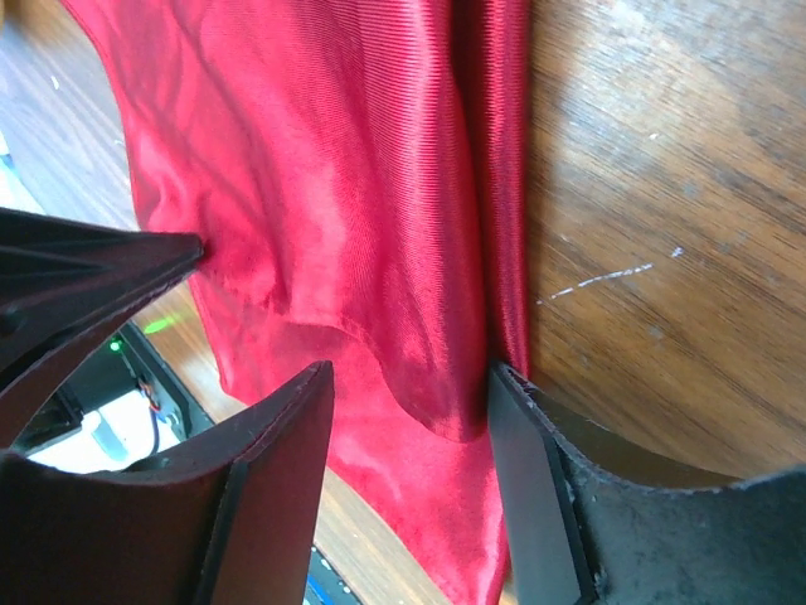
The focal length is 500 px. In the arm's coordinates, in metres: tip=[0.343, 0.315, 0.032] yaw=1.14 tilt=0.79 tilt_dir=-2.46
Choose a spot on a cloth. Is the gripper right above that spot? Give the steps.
Cloth: at (334, 141)
Where the gripper would land: (416, 364)
Error right in the image ≈ -0.040 m
Error up in the image ≈ 0.059 m
Image right, in the arm's axes = (cos(yaw), sin(yaw)) = (cos(1.14), sin(1.14)) = (0.418, 0.909)
Image up, in the arm's axes = (-sin(yaw), cos(yaw)) = (-0.909, 0.418)
Move = error right * image right + error up * image up = -0.040 * (0.418, 0.909) + 0.059 * (-0.909, 0.418) = (-0.070, -0.012) m
Goal = tip + move = (0.343, 0.315) + (-0.070, -0.012) = (0.273, 0.303) m
Length of the move = sqrt((-0.070)^2 + (-0.012)^2) = 0.071 m
Lined up (within 0.02 m)? 0.071 >= 0.02, so no
